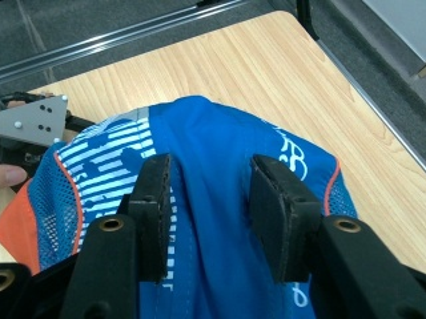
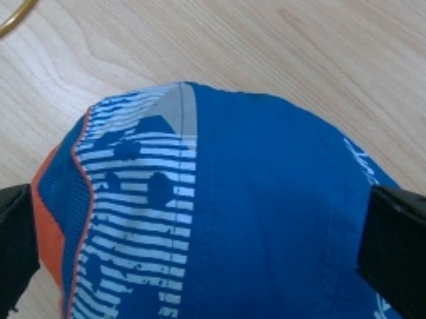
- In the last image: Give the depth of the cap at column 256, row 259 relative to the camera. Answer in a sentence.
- That's 11.6 centimetres.
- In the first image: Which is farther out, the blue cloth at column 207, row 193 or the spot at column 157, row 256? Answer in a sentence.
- The blue cloth at column 207, row 193 is the farther one.
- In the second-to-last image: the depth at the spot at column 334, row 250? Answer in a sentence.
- Its depth is about 6.3 centimetres.
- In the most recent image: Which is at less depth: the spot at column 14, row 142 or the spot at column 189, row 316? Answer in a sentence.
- It's the spot at column 189, row 316.
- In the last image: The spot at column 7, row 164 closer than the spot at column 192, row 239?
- no
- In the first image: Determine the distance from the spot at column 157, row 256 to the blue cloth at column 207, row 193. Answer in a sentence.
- I get 4.6 centimetres.
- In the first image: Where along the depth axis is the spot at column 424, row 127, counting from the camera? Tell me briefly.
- Around 121.2 centimetres.
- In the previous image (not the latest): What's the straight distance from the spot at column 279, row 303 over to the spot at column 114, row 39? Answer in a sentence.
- That's roughly 135.1 centimetres.
